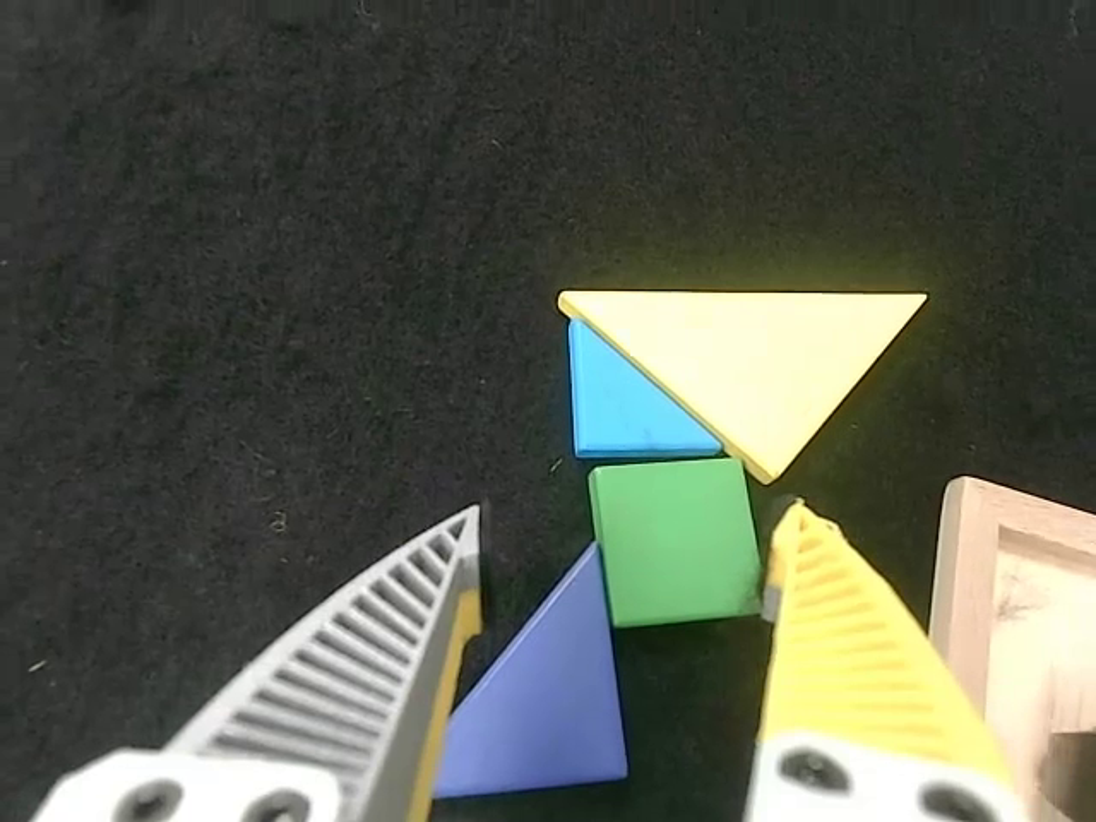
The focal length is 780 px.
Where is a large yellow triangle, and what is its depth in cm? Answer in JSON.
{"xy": [754, 358], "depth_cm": 19.2}
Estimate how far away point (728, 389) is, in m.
0.188
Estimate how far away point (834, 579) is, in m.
0.113
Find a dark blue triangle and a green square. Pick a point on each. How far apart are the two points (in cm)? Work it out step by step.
Dark blue triangle: at (540, 702), depth ≈ 15.8 cm
Green square: at (675, 542), depth ≈ 17.3 cm
Gap across the image ≈ 4.2 cm
Depth gap = 17.3 − 15.8 = 1.5 cm
Distance = √(gap across the image² + depth gap²) = √(4.2² + 1.5²) = 4.5 cm
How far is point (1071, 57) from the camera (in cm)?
25.1
